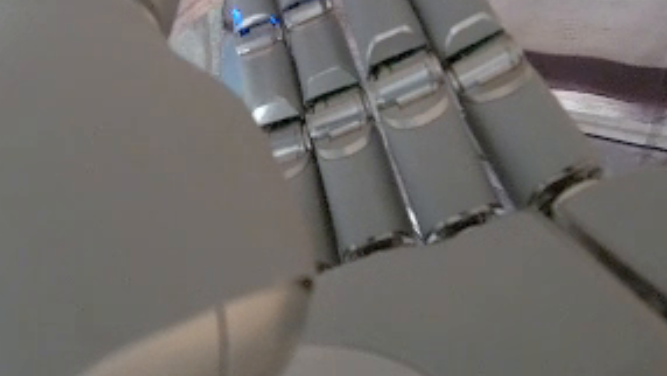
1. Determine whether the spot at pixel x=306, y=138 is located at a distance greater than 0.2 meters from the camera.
no
